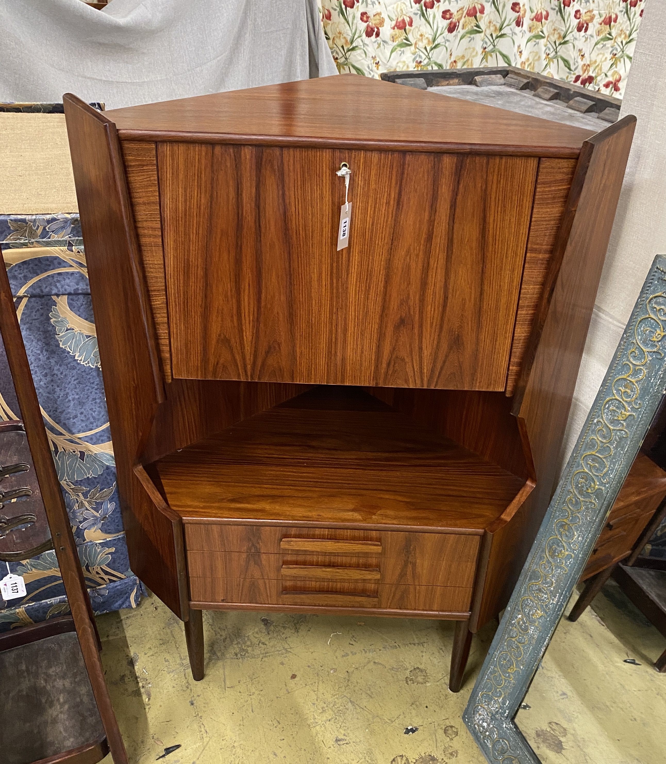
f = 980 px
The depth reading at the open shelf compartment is 2.23 metres.
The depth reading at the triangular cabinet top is 1.84 metres.
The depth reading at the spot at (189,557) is 2.09 metres.
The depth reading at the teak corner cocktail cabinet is 1.87 metres.
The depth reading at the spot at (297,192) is 1.74 metres.
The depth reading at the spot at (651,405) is 1.79 metres.
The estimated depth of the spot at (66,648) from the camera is 2.23 metres.
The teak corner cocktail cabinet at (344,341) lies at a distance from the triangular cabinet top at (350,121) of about 0.41 metres.
